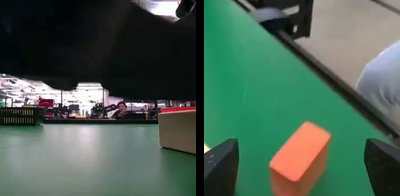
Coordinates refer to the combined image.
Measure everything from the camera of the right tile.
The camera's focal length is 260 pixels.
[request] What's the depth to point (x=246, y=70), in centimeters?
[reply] Around 20.0 cm.
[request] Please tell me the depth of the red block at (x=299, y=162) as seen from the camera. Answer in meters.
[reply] Approximately 0.109 m.
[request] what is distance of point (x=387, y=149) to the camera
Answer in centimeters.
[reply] Maybe 9.5 cm.
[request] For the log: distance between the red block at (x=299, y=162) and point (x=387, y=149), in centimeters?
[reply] Estimated: 3.6 cm.
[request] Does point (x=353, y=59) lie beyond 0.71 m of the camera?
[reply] yes
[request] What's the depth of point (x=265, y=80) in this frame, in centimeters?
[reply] Roughly 19.3 cm from the viewpoint.
